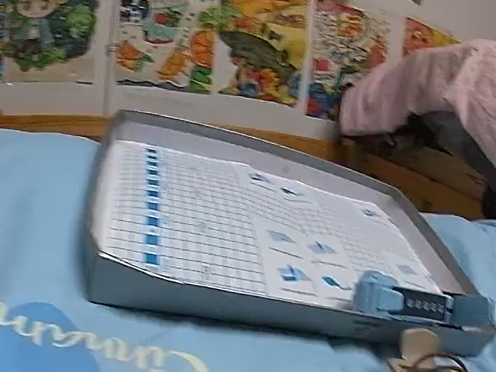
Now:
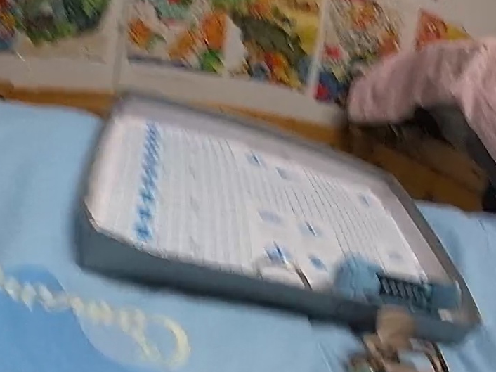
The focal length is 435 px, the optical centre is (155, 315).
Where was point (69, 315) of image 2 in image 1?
[82, 352]
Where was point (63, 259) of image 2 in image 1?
[71, 293]
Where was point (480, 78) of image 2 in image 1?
[473, 81]
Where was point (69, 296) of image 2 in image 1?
[81, 332]
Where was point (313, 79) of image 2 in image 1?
[304, 93]
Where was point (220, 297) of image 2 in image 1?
[238, 325]
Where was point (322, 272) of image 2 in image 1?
[338, 291]
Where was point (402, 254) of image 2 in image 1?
[413, 267]
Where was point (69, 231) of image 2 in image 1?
[74, 262]
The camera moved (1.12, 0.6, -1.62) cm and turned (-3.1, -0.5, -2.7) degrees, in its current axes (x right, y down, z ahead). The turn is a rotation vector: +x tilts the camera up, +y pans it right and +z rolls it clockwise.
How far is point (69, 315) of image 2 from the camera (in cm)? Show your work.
Same point in image 1: (82, 352)
Lens distortion: small
With the camera's turn undone = (82, 352) rotated by (3.1, 0.5, 2.7) degrees = (85, 325)
Disparity in x = 85 - 69 = 16 px
Pixels from centre = 85 - 155 = -70 px
Depth = (focal length * move right - pixels from centre * move ahead) / disparity = (435 * 1.12 - (-70) * (-1.62)) / 16 = (487.2 - 113.4) / 16 = 373.8 / 16 = 23.4 cm
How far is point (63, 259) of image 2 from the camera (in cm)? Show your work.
Same point in image 1: (71, 293)
Lens distortion: small
With the camera's turn undone = (71, 293) rotated by (3.1, 0.5, 2.7) degrees = (76, 266)
Disparity in x = 76 - 63 = 13 px
Pixels from centre = 76 - 155 = -79 px
Depth = (focal length * move right - pixels from centre * move ahead) / disparity = (435 * 1.12 - (-79) * (-1.62)) / 13 = (487.2 - 127.98) / 13 = 359.22 / 13 = 27.6 cm
